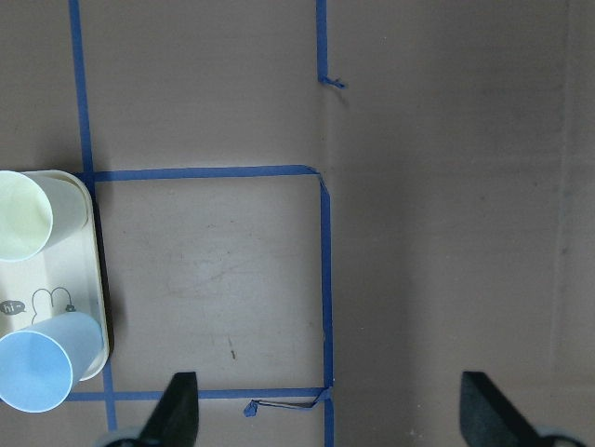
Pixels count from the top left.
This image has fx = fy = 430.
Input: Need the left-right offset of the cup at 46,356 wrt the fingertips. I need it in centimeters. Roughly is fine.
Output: 27 to the left
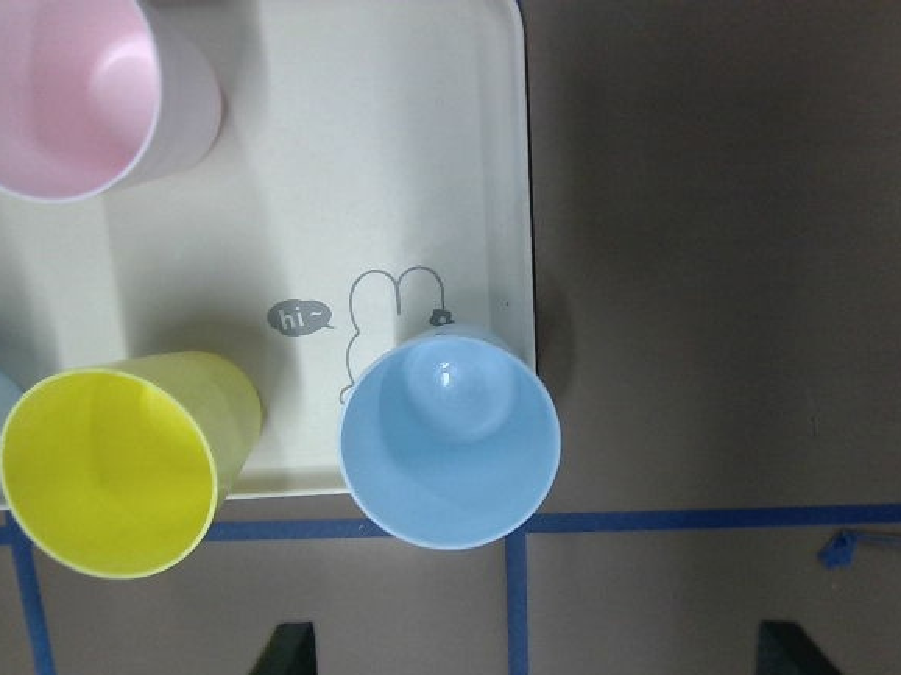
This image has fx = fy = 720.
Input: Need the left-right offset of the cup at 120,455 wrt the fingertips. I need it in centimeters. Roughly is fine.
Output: 16 to the left
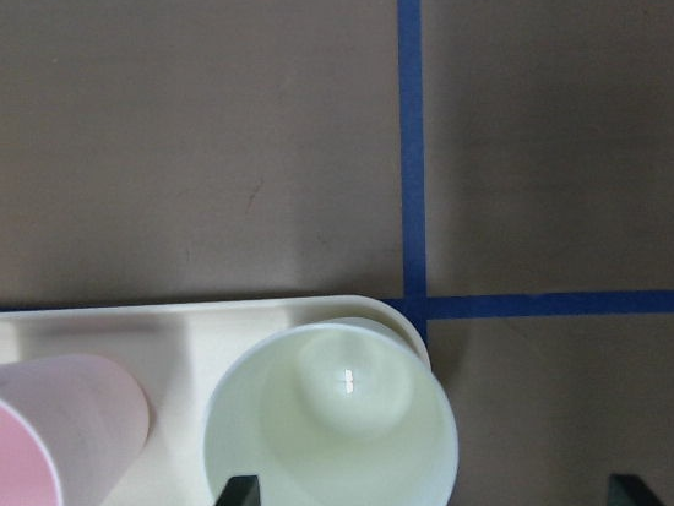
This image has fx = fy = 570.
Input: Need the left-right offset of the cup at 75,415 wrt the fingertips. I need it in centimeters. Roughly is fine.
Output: 12 to the left
